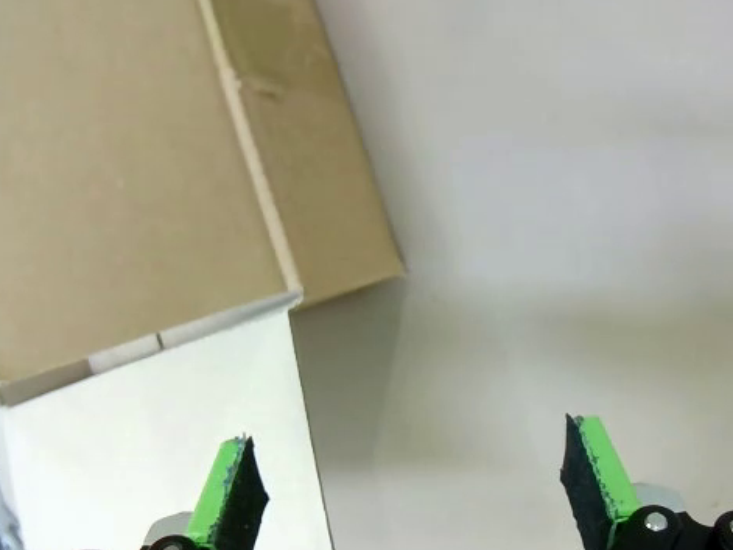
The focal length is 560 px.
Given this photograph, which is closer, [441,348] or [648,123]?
[648,123]

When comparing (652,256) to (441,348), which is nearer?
(652,256)

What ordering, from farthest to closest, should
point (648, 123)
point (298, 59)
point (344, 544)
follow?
point (344, 544), point (298, 59), point (648, 123)

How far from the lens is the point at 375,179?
0.320 meters

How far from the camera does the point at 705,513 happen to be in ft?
0.811

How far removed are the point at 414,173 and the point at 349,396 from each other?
0.143m

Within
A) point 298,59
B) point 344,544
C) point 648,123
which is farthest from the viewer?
point 344,544

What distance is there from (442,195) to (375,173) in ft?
0.139

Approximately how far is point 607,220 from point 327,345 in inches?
7.19

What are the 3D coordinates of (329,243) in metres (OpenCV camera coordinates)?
(-0.018, -0.015, 0.268)

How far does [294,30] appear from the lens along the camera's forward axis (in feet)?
0.963

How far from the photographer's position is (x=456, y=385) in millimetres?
313

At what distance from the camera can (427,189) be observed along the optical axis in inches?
12.03

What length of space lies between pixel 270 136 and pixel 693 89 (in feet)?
0.654

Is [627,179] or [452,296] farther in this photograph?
[452,296]

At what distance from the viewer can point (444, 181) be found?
30.0 centimetres

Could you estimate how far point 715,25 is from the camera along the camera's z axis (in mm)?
217

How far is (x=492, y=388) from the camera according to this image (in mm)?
303

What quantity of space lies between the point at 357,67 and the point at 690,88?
0.597 ft

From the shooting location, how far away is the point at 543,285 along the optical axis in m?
0.281

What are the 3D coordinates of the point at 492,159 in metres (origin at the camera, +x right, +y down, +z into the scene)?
(0.064, -0.060, 0.285)

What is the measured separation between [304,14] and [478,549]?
33.8 cm

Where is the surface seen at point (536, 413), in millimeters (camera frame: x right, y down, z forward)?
(91, 74, 292)
